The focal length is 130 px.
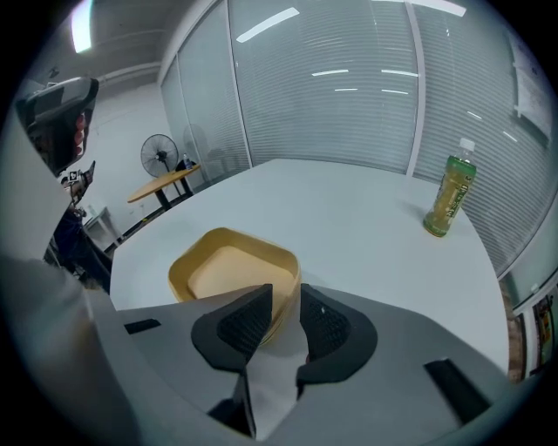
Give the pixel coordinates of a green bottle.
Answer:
(451, 199)

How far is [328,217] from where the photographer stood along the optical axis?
277mm

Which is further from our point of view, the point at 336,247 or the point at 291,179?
the point at 291,179

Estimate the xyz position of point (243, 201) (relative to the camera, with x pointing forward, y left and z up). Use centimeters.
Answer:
(38.4, 11.6, 5.8)

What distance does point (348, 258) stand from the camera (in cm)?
19.0

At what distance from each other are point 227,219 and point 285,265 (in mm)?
218

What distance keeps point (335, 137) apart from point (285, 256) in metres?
0.666

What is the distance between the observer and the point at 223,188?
50.0 cm

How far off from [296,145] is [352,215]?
2.024 feet

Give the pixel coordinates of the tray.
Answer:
(231, 270)

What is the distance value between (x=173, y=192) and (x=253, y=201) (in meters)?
2.900

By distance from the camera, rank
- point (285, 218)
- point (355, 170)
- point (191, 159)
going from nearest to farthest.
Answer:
point (285, 218)
point (355, 170)
point (191, 159)

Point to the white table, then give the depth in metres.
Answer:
(349, 227), 0.242 metres

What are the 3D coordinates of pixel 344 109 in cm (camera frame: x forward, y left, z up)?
(46.1, -28.8, 51.4)

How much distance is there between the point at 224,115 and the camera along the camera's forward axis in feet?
2.801

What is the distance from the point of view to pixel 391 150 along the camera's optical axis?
1.441 ft

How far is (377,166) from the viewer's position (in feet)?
1.701

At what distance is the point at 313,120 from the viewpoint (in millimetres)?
573

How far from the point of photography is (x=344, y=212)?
0.922 ft

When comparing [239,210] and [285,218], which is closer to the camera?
[285,218]
